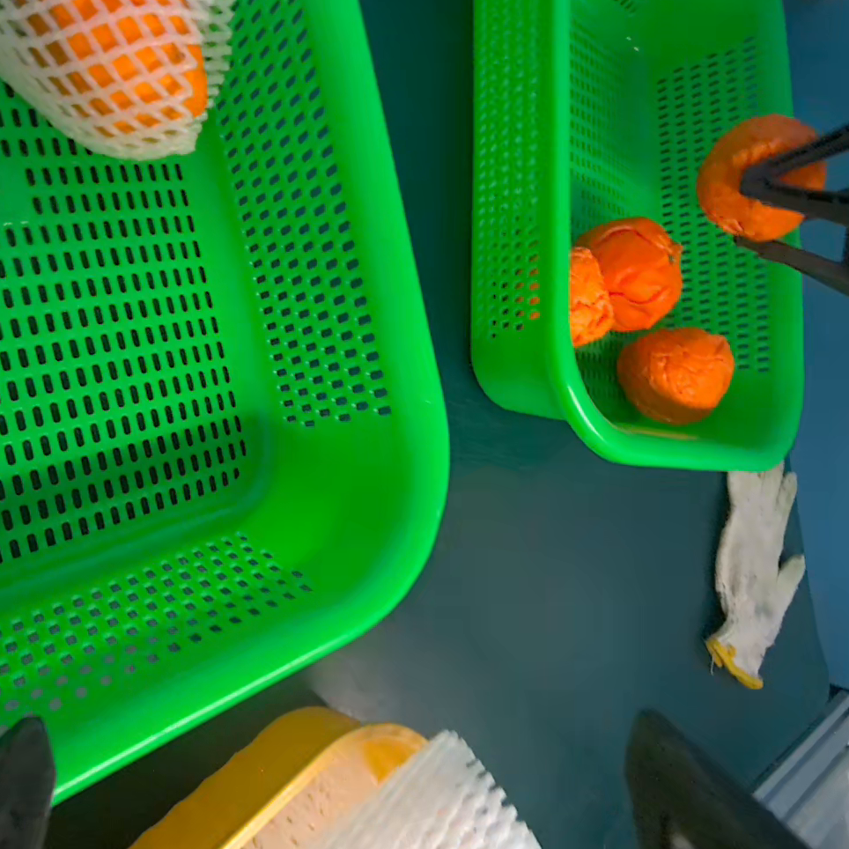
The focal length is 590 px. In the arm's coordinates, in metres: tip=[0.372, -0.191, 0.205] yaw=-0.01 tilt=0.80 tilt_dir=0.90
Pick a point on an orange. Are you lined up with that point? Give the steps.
Orange: pixel (675, 368)
Spot straight below the gripper: (109, 564)
Gap right in the picture ≈ 0.350 m
Gap up in the picture ≈ 0.097 m
Picture right, in the arm's axes = (cos(yaw), sin(yaw)) = (cos(-0.01), sin(-0.01)) = (1.000, -0.010)
Picture up, in the arm's axes = (-sin(yaw), cos(yaw)) = (0.010, 1.000)
Move = gap right × picture right + gap up × picture up = 0.350 × (1.000, -0.010) + 0.097 × (0.010, 1.000) = (0.351, 0.093) m
New position = tip + move = (0.372, -0.191) + (0.351, 0.093) = (0.723, -0.098) m
Distance to move = √(0.351² + 0.093²) = 0.363 m
Lined up (within 0.02 m)? 0.363 ≥ 0.02, so no
